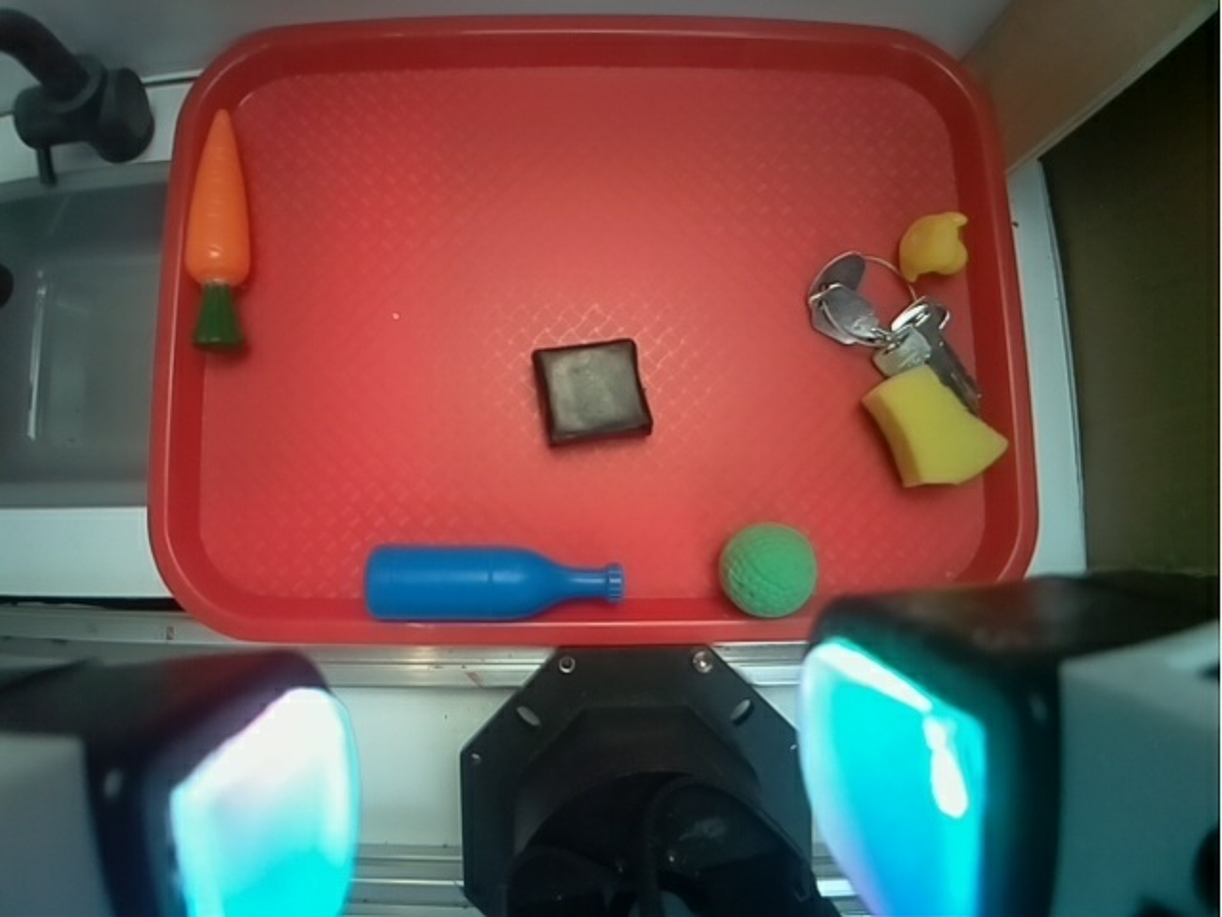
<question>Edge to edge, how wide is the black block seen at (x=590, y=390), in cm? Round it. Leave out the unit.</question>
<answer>4</answer>
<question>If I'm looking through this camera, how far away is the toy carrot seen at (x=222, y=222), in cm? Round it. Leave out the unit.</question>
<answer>28</answer>
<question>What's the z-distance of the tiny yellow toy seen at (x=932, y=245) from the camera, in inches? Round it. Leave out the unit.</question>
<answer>11</answer>
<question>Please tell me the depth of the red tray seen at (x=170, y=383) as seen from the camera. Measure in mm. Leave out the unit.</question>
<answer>277</answer>
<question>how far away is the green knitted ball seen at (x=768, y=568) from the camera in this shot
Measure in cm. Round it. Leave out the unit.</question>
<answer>27</answer>
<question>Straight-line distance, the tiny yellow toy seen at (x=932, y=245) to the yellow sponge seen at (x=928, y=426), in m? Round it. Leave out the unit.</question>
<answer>0.09</answer>
